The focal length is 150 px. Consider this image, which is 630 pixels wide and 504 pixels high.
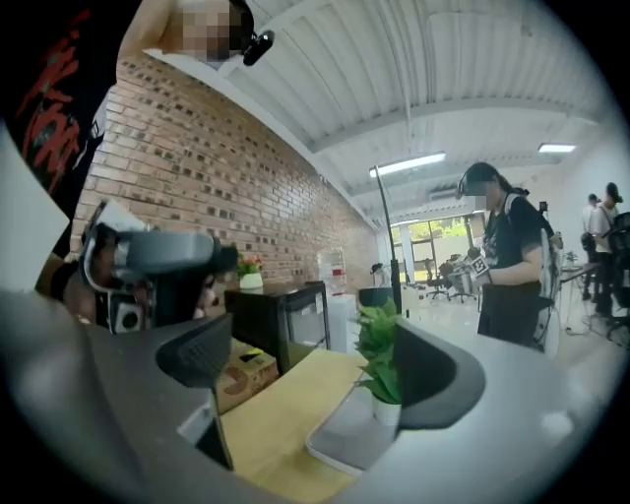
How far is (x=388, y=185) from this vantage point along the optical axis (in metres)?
3.018

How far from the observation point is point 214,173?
2.400ft

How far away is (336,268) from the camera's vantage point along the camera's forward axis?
1266mm

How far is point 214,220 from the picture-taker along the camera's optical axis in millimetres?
728

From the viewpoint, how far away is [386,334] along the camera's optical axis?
220 millimetres

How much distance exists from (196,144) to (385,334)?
117.8cm

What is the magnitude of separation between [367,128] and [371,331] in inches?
86.75

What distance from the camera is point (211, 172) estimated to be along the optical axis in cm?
71.4

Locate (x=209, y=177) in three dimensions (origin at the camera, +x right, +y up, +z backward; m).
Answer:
(-0.610, 0.408, -0.707)

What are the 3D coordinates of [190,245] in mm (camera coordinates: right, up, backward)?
(-111, 2, -110)

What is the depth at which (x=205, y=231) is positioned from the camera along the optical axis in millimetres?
681

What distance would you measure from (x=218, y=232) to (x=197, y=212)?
158 millimetres

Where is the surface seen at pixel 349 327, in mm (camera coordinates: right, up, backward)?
(291, -655, -1126)

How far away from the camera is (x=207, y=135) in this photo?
0.674 m

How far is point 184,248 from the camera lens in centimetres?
10.8
